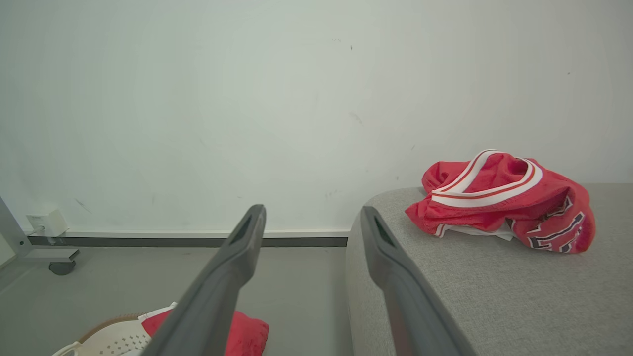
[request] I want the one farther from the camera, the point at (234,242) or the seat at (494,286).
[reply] seat at (494,286)
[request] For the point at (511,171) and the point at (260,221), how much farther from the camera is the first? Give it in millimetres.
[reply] 194
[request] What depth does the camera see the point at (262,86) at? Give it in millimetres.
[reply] 606
